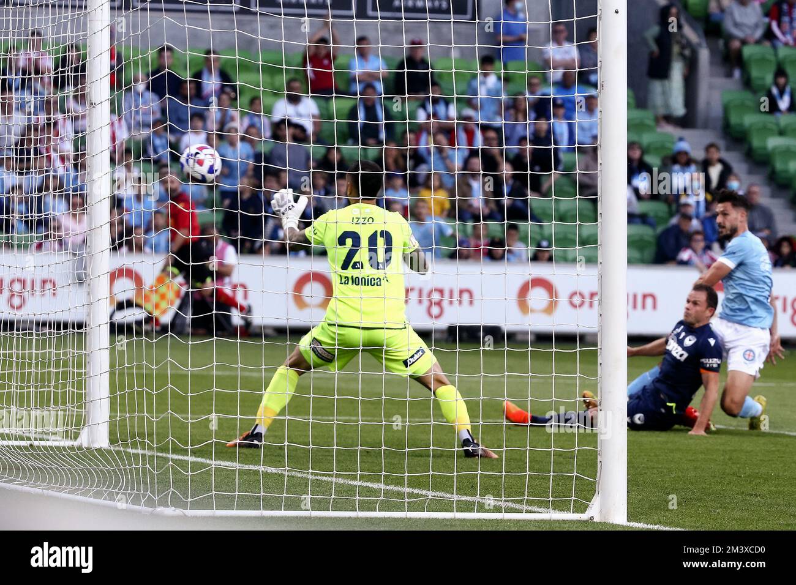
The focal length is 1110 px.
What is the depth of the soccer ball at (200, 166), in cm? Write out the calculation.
Endpoints: (180, 164), (222, 164)
Real size ≈ 23.7 cm
Size in pixels = 222 - 180 = 42 px
Distance from the camera = focal length · real size / size in pixels = 1110 · 23.7 / 42 = 626.4 cm
